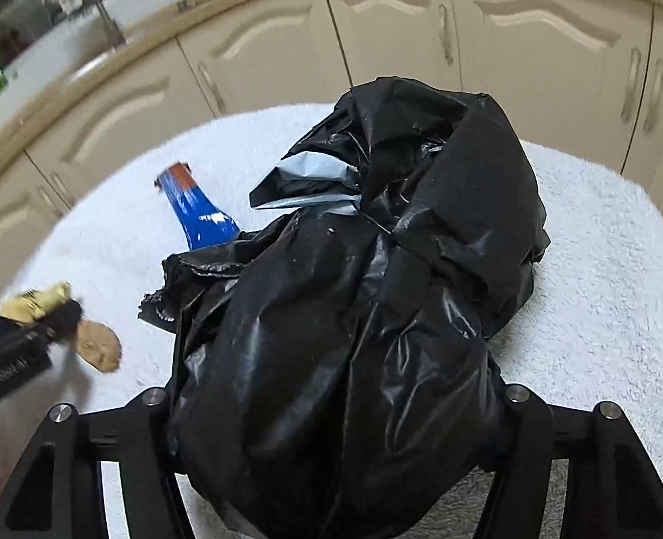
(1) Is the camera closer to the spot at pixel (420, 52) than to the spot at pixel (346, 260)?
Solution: No
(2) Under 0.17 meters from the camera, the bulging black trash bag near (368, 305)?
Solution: Yes
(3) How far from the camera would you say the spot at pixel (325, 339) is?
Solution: Its depth is about 0.071 meters.
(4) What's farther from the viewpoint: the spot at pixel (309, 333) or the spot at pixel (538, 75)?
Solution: The spot at pixel (538, 75), I'd say.
